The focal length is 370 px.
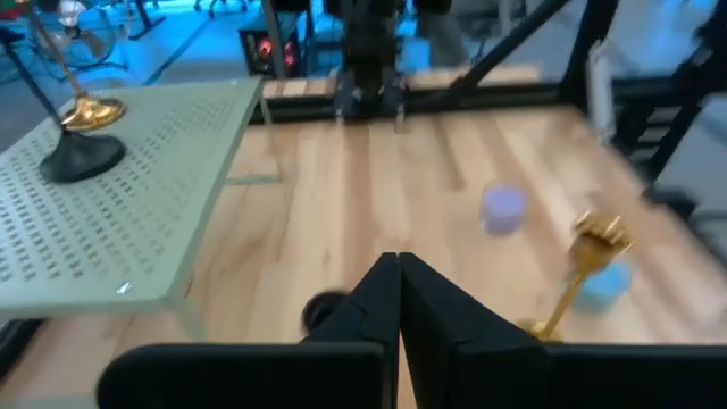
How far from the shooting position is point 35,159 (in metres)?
0.345

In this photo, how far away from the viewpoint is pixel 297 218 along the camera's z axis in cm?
49.1

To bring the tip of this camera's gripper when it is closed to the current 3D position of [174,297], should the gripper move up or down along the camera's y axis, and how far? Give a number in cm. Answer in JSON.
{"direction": "down", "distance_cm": 3.6}

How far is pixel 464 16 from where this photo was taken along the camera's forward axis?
6.719 ft

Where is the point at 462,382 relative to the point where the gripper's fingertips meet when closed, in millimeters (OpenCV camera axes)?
(5, 8, -53)

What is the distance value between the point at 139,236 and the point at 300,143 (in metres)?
0.389

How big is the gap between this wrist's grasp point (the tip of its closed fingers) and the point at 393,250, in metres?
0.333

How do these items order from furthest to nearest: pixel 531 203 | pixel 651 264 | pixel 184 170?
pixel 531 203
pixel 651 264
pixel 184 170

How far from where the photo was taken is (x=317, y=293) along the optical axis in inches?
15.72

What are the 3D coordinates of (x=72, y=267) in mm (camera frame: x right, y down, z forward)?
(-197, 40, 244)

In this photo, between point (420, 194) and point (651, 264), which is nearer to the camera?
point (651, 264)

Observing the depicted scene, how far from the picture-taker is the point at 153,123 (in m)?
0.384

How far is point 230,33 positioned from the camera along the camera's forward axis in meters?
3.705

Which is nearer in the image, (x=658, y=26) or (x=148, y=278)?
(x=148, y=278)

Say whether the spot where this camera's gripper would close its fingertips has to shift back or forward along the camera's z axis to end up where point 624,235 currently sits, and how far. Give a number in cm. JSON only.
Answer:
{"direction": "forward", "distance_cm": 11.9}

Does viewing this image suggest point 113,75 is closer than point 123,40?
Yes

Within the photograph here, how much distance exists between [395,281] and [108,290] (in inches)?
8.77

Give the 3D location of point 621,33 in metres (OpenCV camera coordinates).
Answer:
(2.080, -1.421, 2.956)

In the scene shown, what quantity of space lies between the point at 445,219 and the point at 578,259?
240mm

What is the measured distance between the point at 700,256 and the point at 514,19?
1.977 metres

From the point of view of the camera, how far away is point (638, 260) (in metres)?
0.405

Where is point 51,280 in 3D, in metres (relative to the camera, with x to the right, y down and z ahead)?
(-0.205, 0.047, 0.237)

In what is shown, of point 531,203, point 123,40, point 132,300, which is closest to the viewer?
point 132,300

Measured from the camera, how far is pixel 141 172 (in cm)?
32.1

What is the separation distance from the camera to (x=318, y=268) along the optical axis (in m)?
0.426

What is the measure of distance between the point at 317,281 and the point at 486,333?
0.364 meters

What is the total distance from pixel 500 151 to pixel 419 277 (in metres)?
0.537
